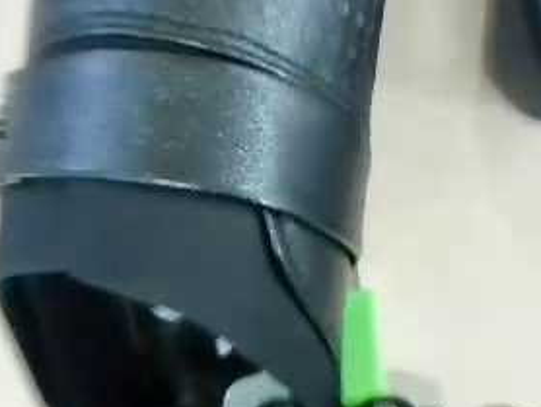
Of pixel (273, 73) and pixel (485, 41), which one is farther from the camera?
pixel (485, 41)
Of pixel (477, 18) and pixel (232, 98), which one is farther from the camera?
pixel (477, 18)
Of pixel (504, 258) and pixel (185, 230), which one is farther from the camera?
pixel (504, 258)
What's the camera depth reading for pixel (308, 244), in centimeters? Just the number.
10.5
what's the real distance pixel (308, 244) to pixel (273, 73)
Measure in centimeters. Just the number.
2.6
